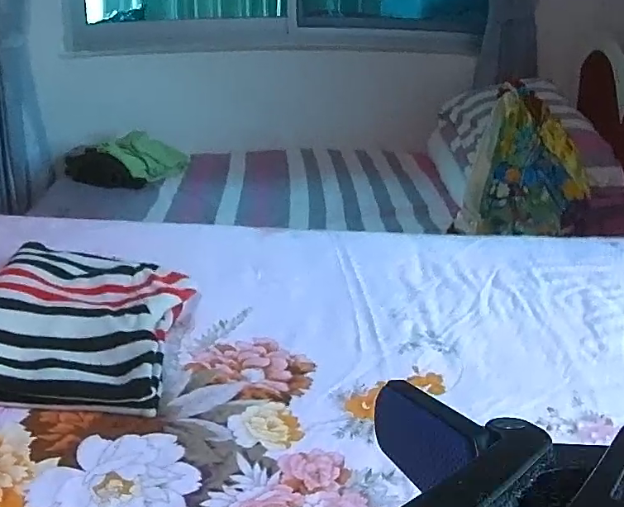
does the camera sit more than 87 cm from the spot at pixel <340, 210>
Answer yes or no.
Yes.
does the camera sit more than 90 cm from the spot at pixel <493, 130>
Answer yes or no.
Yes.
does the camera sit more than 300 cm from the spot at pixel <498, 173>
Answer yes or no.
No.
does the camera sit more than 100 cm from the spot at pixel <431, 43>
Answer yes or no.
Yes.
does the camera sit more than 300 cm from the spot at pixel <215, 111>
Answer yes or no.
No.
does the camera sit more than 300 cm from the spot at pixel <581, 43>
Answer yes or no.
No.
